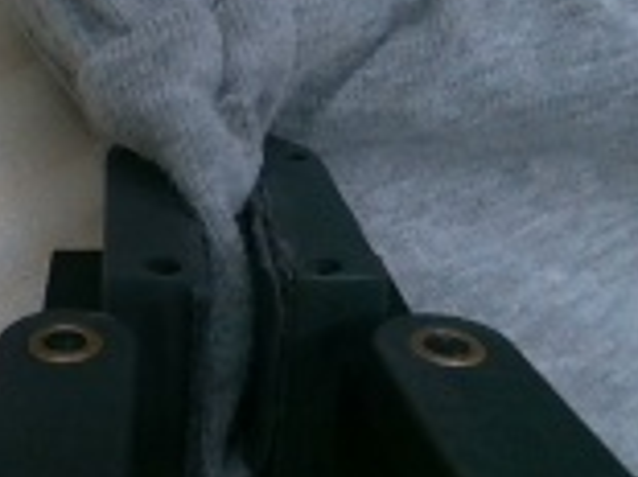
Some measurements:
pixel [327, 252] camera depth	8.2 centimeters
Distance (pixel [6, 363], pixel [187, 129])	3.2 centimeters
sensor-to-pixel [6, 363] distance	6.7 centimeters
closest between pixel [129, 277] and pixel [63, 257]	pixel [129, 277]
distance pixel [129, 277] to pixel [277, 236]	1.5 centimeters
pixel [277, 236] camera range	8.4 centimeters
